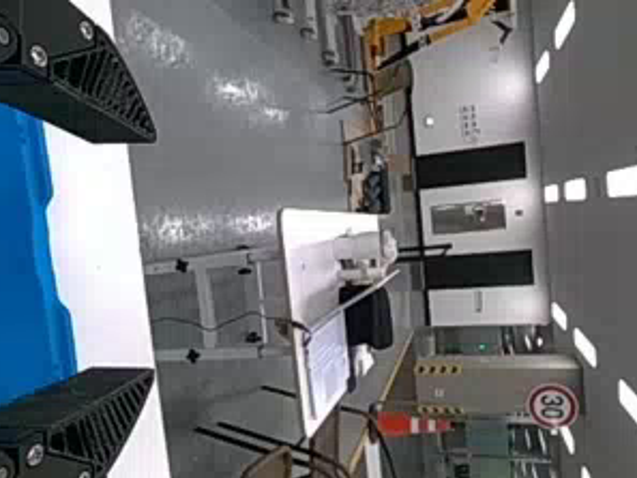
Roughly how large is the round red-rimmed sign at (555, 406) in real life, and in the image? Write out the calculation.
Actual span ≈ 46.6 cm
Opposite edges: (528, 406), (578, 406)
Apparent span = 578 - 528 = 50 px
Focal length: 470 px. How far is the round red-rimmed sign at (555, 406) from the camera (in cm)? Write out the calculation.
Distance = focal length * actual span / apparent span = 470 * 46.6 / 50 = 438.0 cm
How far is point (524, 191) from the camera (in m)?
8.747
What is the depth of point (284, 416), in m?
2.750
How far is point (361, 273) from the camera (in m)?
1.588
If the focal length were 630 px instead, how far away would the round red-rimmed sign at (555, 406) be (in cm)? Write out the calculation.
Distance = focal length * actual span / apparent span = 630 * 46.6 / 50 = 587.2 cm
